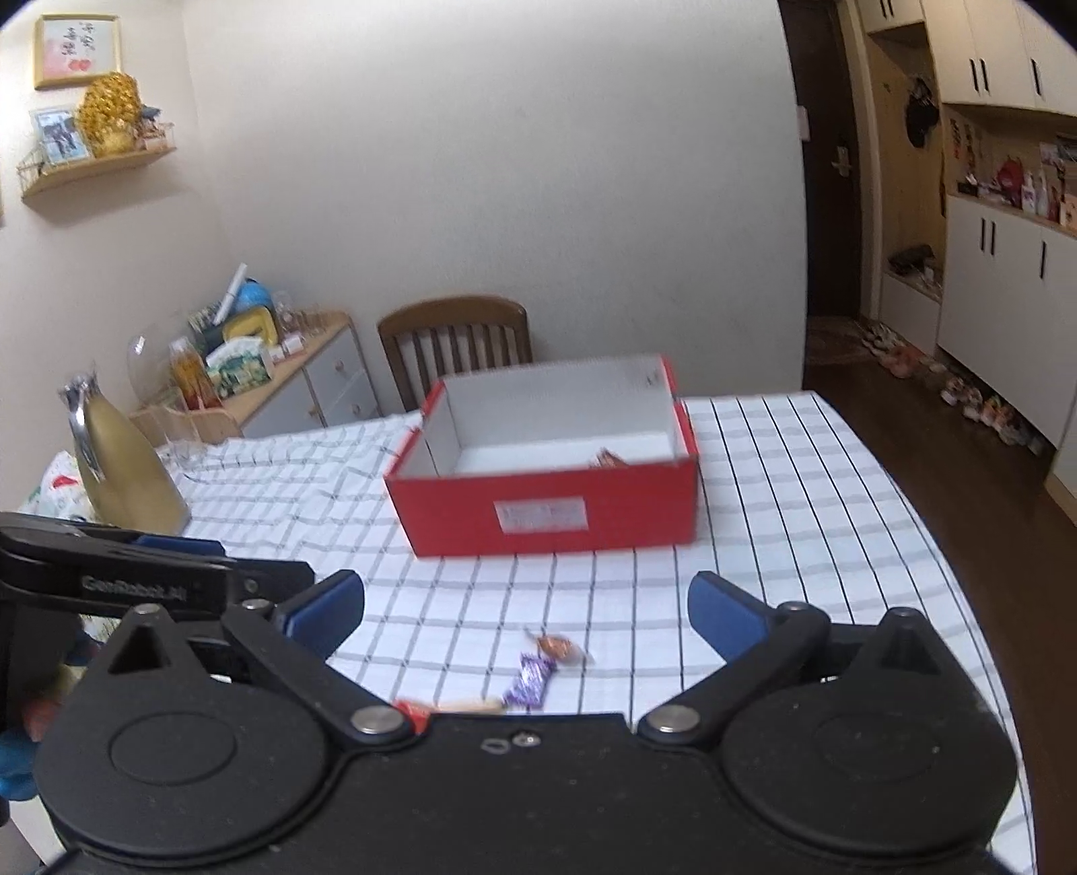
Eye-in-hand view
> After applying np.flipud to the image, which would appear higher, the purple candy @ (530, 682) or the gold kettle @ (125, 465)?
the purple candy
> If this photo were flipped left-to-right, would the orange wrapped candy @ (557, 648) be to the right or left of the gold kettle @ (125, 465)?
left
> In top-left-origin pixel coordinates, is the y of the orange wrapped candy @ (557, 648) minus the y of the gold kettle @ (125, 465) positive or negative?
positive
